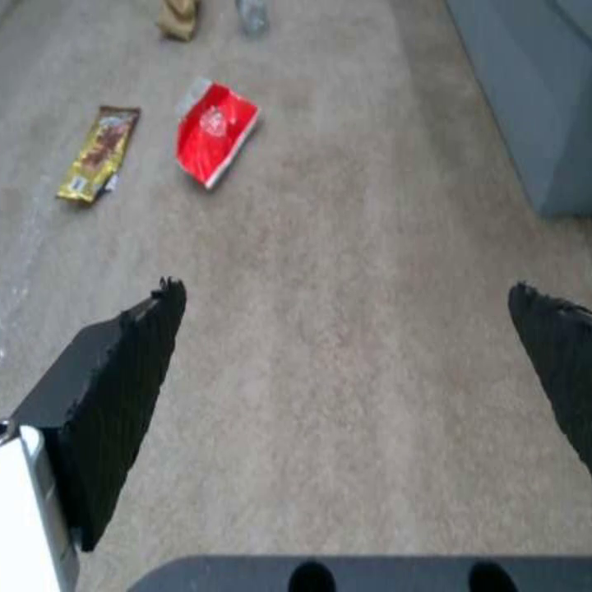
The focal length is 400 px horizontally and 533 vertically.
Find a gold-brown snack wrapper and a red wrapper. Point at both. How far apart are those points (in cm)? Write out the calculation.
Gold-brown snack wrapper: pixel (104, 149), depth ~ 65.6 cm
Red wrapper: pixel (219, 117), depth ~ 62.6 cm
Difference across the image ~ 20.0 cm
Depth difference = 65.6 - 62.6 = 3.0 cm
Total distance = sqrt(difference across the image**2 + depth difference**2) = sqrt(20.0**2 + 3.0**2) = 20.2 cm
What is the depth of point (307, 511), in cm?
36.6
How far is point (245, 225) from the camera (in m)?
0.558
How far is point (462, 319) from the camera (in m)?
0.454
